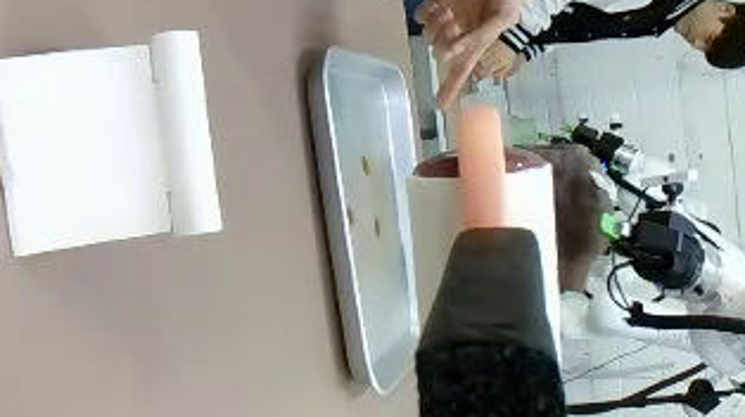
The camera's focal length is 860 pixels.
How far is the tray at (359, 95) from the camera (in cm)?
92.9
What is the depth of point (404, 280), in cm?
107.1
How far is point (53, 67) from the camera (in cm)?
40.9
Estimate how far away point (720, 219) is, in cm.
349.3
